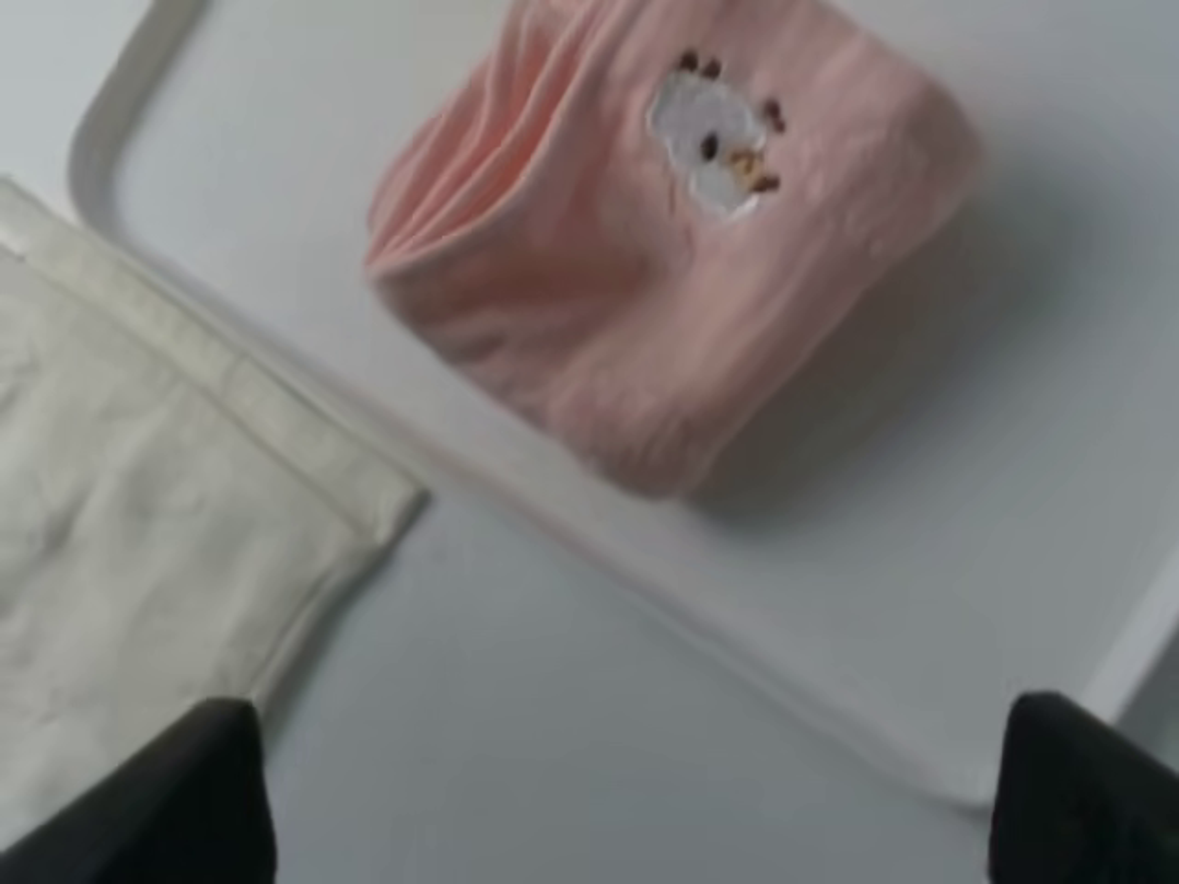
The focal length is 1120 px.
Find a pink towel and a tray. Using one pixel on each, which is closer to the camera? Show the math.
Pink towel: pixel (665, 188), depth ≈ 25.8 cm
Tray: pixel (934, 535), depth ≈ 31.1 cm
Compare the depths: 25.8 < 31.1
Answer: pink towel
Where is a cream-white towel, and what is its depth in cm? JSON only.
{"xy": [190, 514], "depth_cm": 36.1}
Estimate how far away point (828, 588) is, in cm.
31.8
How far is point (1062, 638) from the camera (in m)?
0.30
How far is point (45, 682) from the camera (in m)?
0.37
